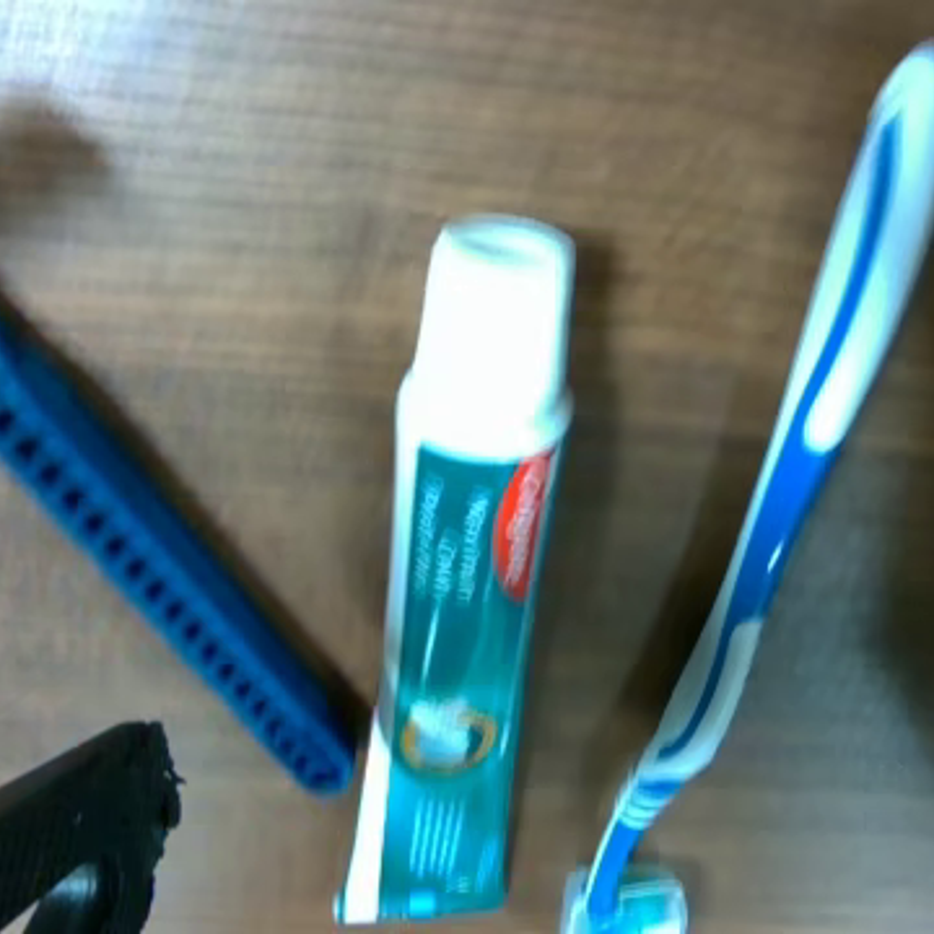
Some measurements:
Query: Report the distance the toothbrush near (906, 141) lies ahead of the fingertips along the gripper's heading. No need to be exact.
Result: 33 millimeters.
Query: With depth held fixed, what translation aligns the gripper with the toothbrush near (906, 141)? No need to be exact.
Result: 39 millimeters right and 64 millimeters up in the gripper frame.
